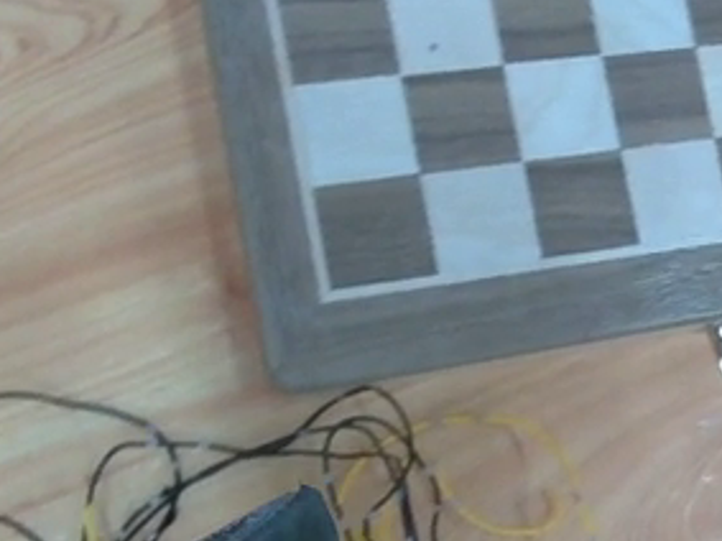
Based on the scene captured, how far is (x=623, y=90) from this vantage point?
339 mm

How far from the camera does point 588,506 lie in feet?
1.104

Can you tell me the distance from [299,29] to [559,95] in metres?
0.077

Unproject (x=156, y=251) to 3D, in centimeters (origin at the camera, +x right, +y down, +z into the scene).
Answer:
(-5.7, -0.5, 35.3)

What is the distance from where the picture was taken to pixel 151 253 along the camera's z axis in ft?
1.159

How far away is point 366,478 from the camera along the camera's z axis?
13.34 inches

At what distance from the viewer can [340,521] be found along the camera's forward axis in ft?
1.102

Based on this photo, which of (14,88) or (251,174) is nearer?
(251,174)

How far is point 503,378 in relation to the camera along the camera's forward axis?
345 mm

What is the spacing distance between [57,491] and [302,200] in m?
0.108

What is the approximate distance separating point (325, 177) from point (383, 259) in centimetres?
2.8

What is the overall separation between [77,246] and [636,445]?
176 mm

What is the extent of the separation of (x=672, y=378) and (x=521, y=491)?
0.061 meters

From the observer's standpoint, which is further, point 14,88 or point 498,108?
point 14,88

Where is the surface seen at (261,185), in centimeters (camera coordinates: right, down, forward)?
(-2.6, -2.3, 33.2)

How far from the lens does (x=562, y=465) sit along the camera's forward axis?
13.36 inches

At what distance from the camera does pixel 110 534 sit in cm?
33.6

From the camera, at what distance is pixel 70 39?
36.7cm

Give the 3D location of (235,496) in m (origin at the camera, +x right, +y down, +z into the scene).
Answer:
(-0.035, 0.067, 0.338)

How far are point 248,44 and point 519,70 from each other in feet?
0.253

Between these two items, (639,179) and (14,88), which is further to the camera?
(14,88)
